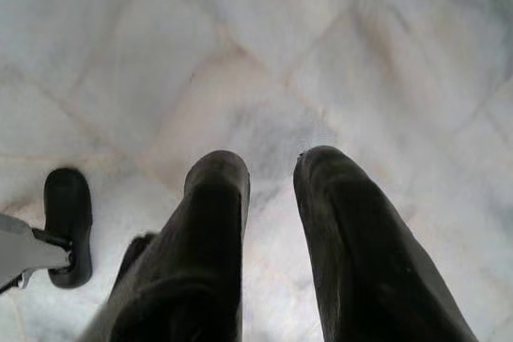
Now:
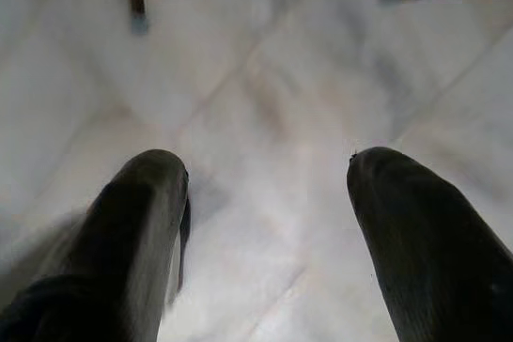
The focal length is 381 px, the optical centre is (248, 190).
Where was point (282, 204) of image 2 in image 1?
[391, 144]
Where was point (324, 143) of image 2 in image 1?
[435, 82]
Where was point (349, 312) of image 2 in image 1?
[457, 258]
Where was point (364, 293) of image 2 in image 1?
[473, 238]
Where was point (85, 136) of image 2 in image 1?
[200, 75]
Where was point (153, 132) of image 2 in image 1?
[266, 71]
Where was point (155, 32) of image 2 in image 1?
out of view
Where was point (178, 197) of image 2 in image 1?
on the gripper
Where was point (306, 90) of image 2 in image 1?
[418, 27]
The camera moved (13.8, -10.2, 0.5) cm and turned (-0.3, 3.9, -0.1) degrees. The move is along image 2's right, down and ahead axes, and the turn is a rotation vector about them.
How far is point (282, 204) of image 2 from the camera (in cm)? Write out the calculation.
In image 1: (391, 144)
Lens distortion: small
Corrected for the turn = (391, 144) rotated by (0.3, -3.9, 0.1) degrees = (362, 143)
Disparity in x = 362 − 282 = 80 px
Pixels from centre = 362 − 248 = 114 px
Depth = (focal length × move right − pixels from centre × move ahead) / disparity = (381 × 13.8 − 114 × 0.5) / 80 = (5257.8 − 57) / 80 = 5200.8 / 80 = 65.0 cm
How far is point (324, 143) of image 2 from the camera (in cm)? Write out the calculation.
In image 1: (435, 82)
Lens distortion: small
Corrected for the turn = (435, 82) rotated by (0.3, -3.9, 0.1) degrees = (404, 83)
Disparity in x = 404 − 324 = 80 px
Pixels from centre = 404 − 248 = 156 px
Depth = (focal length × move right − pixels from centre × move ahead) / disparity = (381 × 13.8 − 156 × 0.5) / 80 = (5257.8 − 78) / 80 = 5179.8 / 80 = 64.7 cm
